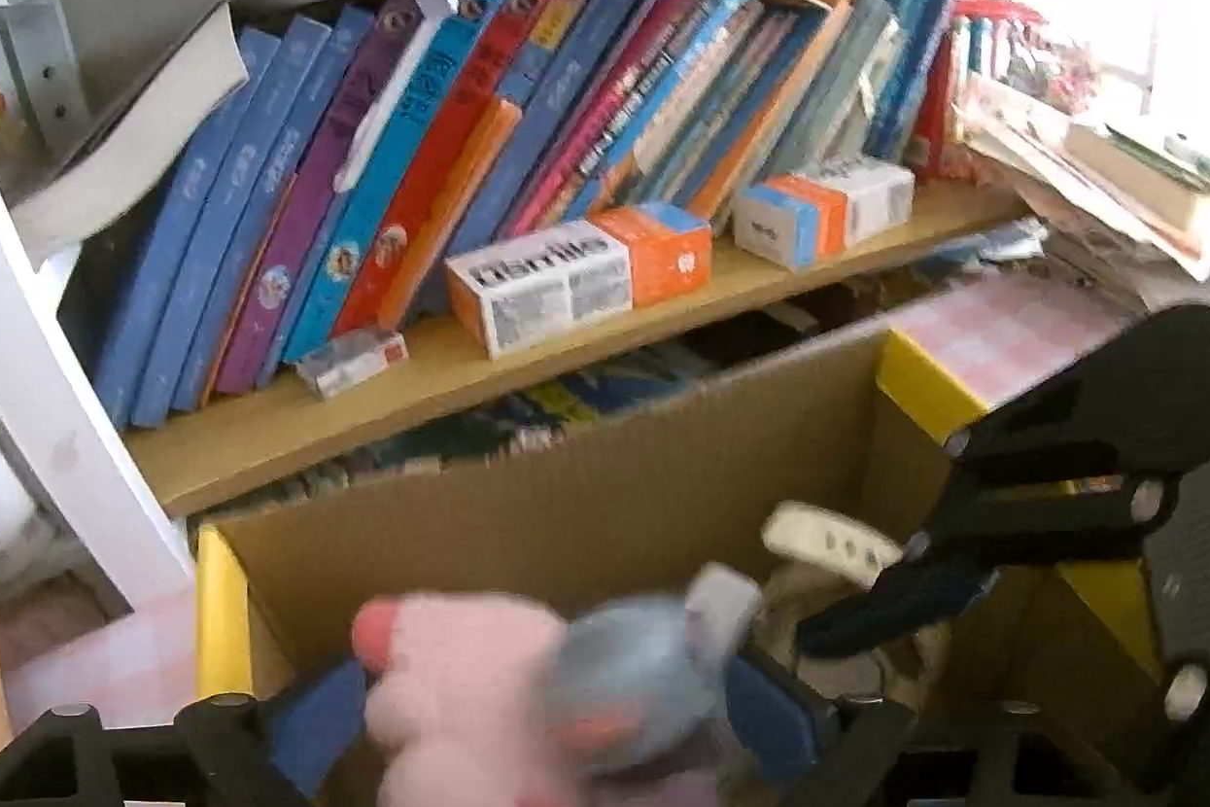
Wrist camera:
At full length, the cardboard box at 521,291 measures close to 10 cm.
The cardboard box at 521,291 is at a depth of 36 cm.
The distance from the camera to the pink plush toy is 17 cm.
